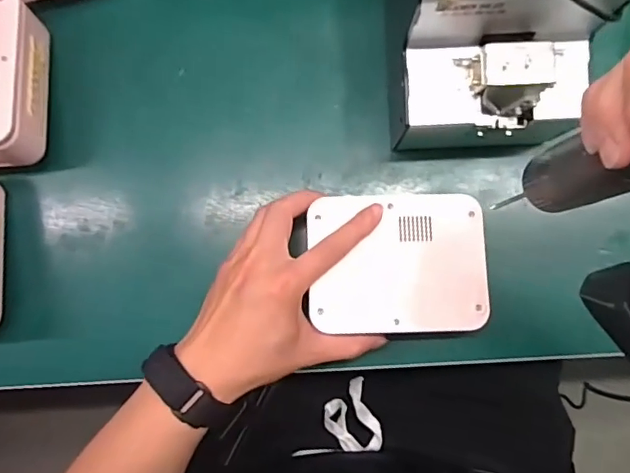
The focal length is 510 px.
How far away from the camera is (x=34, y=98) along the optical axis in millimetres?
401

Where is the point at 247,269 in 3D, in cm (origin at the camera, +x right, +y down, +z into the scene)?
(-4.6, 2.2, 35.2)

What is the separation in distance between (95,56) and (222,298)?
238 millimetres

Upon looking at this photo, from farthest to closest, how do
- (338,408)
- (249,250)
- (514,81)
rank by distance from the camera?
(338,408), (249,250), (514,81)

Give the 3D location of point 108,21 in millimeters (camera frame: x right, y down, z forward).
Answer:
(-172, -180, 428)

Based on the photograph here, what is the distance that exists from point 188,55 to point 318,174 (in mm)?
150

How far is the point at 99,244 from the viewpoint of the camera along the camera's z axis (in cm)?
43.1

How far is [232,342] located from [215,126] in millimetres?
195

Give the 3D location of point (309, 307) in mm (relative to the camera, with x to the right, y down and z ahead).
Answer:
(-4, 49, 358)

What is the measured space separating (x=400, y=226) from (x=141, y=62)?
256 mm

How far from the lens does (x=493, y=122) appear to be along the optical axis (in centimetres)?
35.1

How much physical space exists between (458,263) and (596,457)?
1.106 meters

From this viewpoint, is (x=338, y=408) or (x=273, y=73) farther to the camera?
(x=338, y=408)

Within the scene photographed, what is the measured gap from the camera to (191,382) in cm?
33.6

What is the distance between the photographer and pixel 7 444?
1153 mm

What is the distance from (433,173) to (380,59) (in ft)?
0.337

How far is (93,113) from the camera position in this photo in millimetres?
430

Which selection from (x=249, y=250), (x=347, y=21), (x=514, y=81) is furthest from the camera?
(x=347, y=21)

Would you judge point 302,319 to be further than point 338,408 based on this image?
No

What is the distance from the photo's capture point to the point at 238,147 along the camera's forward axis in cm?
44.0

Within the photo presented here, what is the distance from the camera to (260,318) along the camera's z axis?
13.30 inches

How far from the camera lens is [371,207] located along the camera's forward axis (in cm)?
36.3

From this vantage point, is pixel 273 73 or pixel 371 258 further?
pixel 273 73
